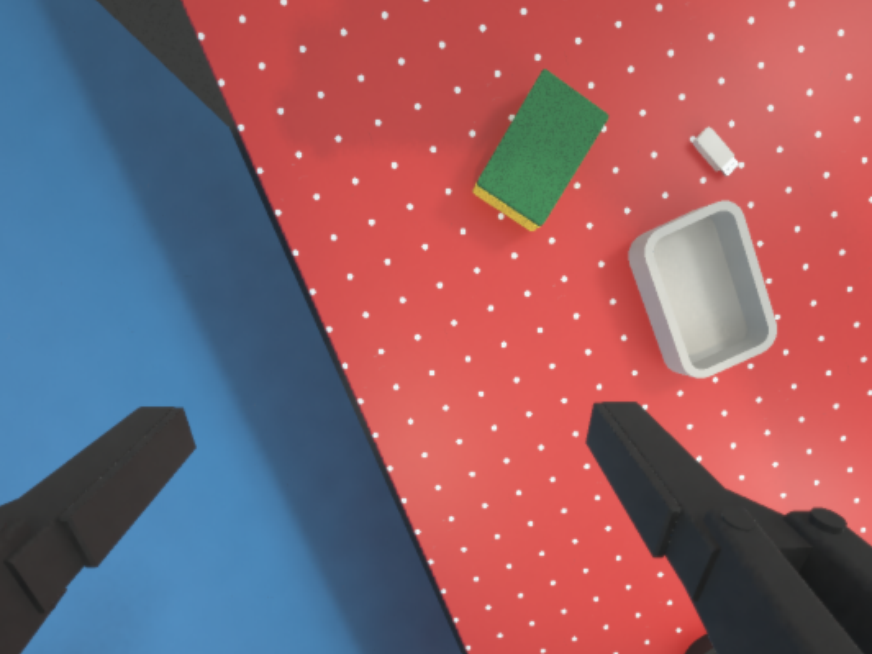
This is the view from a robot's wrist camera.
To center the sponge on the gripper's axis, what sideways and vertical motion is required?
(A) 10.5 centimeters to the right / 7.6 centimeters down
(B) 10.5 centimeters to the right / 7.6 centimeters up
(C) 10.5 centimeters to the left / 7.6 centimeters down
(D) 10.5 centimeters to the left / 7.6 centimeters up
(B) 10.5 centimeters to the right / 7.6 centimeters up
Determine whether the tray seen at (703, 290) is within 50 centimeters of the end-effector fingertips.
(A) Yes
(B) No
(A) Yes
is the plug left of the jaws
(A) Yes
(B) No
(B) No
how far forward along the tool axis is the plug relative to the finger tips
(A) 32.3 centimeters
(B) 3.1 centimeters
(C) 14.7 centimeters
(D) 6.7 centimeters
(A) 32.3 centimeters
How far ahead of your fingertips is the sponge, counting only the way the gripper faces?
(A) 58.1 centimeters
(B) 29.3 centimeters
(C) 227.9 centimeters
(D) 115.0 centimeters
(B) 29.3 centimeters
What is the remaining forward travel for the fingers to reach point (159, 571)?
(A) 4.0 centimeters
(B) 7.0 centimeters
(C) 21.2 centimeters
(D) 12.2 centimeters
(D) 12.2 centimeters
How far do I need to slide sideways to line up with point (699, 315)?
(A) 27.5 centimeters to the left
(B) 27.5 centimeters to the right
(B) 27.5 centimeters to the right
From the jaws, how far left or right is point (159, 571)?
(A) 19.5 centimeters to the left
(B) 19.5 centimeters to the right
(A) 19.5 centimeters to the left
